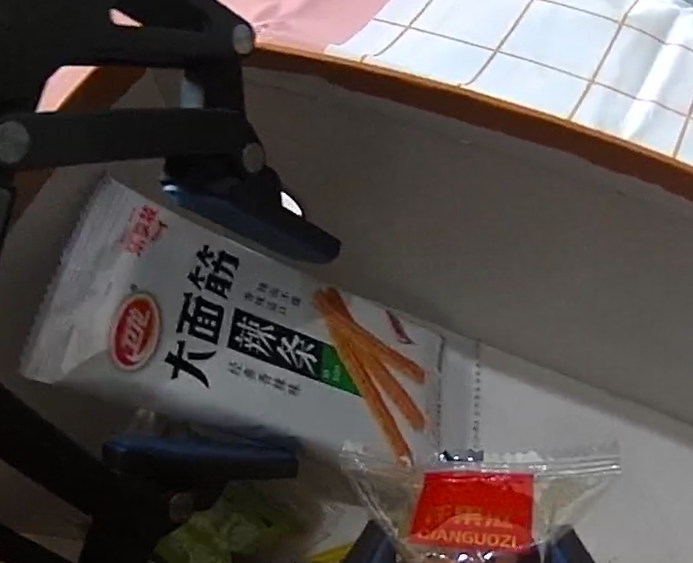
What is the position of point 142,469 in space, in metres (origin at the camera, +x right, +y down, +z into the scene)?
(-0.048, 0.041, 0.145)

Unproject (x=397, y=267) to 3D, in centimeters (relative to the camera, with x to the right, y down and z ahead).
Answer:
(1.6, -0.5, 21.1)

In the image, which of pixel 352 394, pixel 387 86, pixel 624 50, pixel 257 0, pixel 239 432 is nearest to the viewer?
pixel 387 86

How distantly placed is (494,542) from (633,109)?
0.232 m

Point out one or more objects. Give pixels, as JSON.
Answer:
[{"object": "red-labelled clear snack packet", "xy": [477, 522]}]

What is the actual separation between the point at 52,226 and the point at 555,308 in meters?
0.142

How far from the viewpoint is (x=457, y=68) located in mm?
304

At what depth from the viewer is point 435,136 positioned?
15.3 cm

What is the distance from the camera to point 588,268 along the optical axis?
0.539 ft

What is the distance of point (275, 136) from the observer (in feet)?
0.604

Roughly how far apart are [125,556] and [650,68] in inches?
11.76

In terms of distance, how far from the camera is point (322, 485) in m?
0.198

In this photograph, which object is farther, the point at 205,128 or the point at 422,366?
the point at 422,366

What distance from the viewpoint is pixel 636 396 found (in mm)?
203

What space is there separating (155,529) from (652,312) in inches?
5.39

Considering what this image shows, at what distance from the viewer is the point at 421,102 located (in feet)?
0.481

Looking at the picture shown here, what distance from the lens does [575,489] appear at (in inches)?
4.82

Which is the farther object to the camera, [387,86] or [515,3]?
[515,3]
